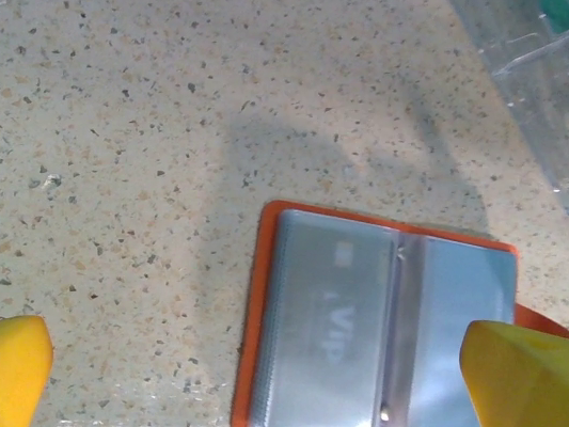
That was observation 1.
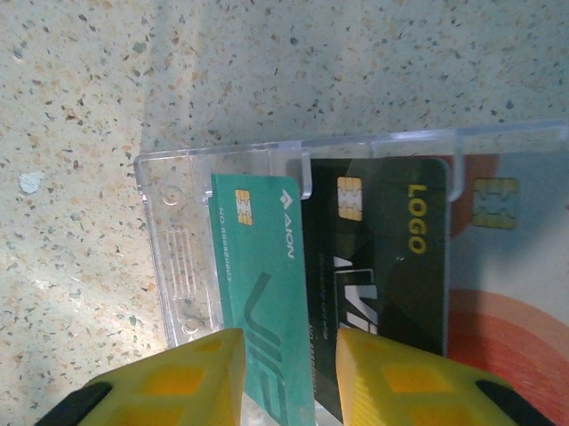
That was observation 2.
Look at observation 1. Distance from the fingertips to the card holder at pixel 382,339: 0.12 m.
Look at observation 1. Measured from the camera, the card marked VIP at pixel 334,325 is 0.18 m away.
